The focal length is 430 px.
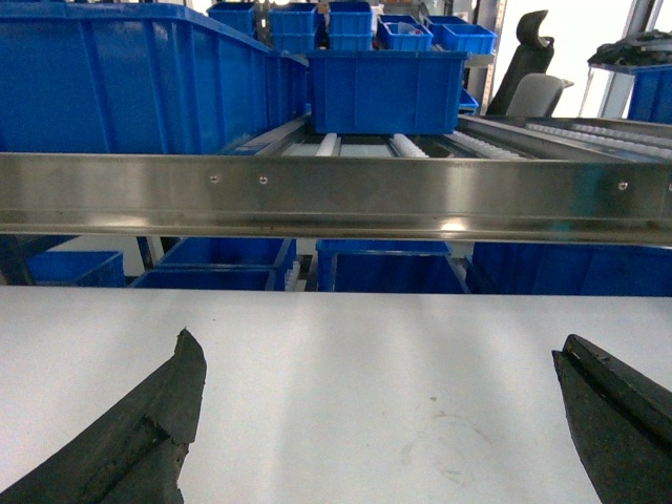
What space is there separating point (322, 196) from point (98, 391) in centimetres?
31.0

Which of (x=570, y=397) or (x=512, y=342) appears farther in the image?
(x=512, y=342)

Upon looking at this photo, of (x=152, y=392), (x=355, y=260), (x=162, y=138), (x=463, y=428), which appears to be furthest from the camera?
(x=355, y=260)

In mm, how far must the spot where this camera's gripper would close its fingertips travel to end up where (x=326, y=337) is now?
400

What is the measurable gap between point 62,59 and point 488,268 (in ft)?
2.83

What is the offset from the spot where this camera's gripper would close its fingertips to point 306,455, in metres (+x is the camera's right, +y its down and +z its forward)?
(-0.041, 0.141, 0.259)

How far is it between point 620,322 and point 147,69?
2.057ft

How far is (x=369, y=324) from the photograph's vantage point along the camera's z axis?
0.51 metres

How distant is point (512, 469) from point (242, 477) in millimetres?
221

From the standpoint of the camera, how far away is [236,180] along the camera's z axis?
0.49 m

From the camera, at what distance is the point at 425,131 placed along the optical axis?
92.9cm

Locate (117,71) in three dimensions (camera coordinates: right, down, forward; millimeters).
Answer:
(-244, -205, 455)

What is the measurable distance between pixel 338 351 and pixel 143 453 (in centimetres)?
40.0

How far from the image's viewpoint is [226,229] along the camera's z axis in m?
0.52

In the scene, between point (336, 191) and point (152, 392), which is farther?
point (336, 191)

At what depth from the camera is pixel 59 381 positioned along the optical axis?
0.43 metres

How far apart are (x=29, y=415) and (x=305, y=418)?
25.7cm

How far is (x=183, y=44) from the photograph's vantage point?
460 millimetres

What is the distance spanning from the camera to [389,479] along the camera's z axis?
0.34 meters

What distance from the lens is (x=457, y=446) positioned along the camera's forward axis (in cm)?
36.7

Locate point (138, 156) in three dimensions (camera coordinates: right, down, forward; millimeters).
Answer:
(-231, -118, 475)

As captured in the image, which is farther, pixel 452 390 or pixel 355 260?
pixel 355 260

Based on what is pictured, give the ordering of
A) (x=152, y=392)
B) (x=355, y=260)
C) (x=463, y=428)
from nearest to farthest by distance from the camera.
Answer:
1. (x=152, y=392)
2. (x=463, y=428)
3. (x=355, y=260)

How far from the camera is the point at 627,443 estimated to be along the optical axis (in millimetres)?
75

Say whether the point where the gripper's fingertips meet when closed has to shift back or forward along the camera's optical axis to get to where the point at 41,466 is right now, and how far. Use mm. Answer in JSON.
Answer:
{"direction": "back", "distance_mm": 30}

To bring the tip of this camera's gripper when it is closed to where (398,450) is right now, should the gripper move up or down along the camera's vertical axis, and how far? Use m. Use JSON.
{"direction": "down", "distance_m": 0.139}

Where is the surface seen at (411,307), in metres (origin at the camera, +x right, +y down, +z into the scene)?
(0.085, 0.057, 0.546)
